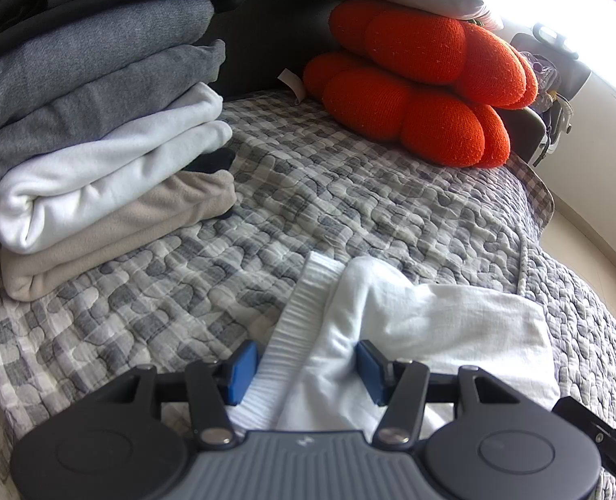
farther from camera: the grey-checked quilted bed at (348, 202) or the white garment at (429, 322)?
The grey-checked quilted bed.
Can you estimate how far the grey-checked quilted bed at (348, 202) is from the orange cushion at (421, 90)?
23.0 centimetres.
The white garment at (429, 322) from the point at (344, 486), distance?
11.9 centimetres.
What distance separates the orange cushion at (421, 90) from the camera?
34.8 centimetres.
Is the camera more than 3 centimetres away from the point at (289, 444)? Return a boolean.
True
